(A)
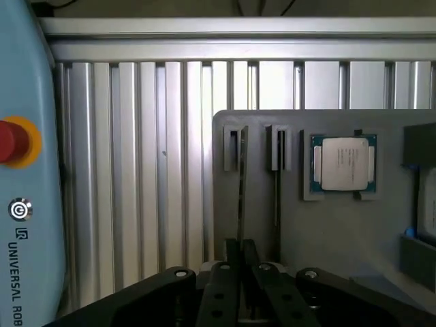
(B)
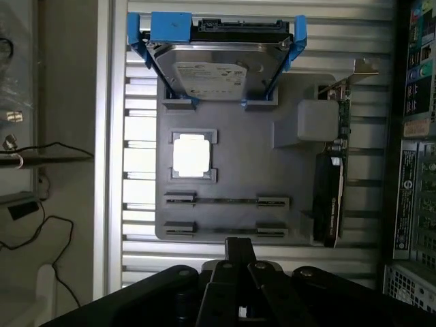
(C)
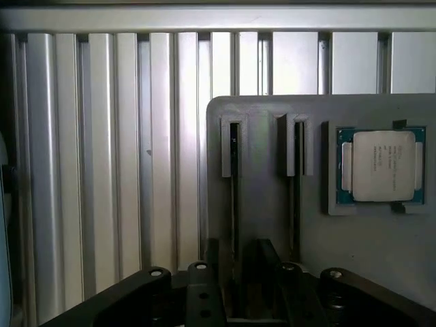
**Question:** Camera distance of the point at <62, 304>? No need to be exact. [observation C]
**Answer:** In camera coordinates, the point at <62, 304> has a depth of 19 cm.

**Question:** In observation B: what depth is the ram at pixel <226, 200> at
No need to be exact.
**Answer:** The depth of the ram at pixel <226, 200> is 33 cm.

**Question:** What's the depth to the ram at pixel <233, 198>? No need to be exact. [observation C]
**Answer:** Seen from the camera, the ram at pixel <233, 198> lies at a depth of 17 cm.

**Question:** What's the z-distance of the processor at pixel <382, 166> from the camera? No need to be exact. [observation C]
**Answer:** The scene depth at the processor at pixel <382, 166> is 16 cm.

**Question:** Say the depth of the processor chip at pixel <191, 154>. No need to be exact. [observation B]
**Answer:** Seen from the camera, the processor chip at pixel <191, 154> lies at a depth of 31 cm.

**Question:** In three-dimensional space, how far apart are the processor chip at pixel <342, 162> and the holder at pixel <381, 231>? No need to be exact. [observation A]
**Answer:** From the processor chip at pixel <342, 162> to the holder at pixel <381, 231> it is 7 cm.

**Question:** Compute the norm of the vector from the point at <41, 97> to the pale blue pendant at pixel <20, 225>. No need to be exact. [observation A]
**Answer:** As the crow flies, the point at <41, 97> to the pale blue pendant at pixel <20, 225> is 9 cm.

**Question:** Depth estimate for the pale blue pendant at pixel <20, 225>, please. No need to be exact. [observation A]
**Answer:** The distance between the lens and the pale blue pendant at pixel <20, 225> is 19 cm.

